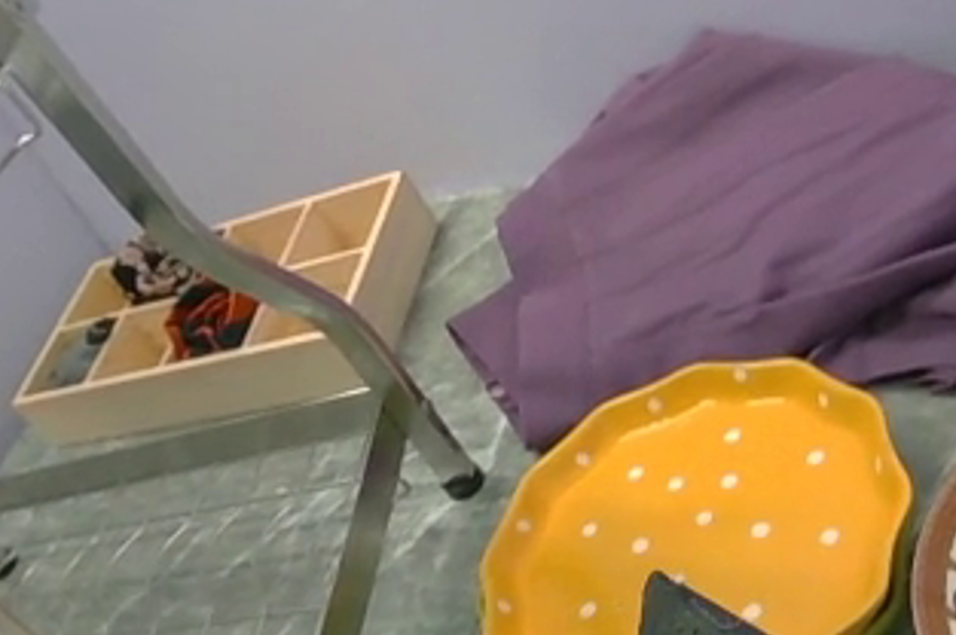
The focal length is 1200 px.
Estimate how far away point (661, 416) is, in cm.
59.0
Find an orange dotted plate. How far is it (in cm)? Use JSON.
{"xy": [752, 480], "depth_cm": 53.5}
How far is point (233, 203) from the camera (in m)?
1.006
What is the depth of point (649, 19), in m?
0.716
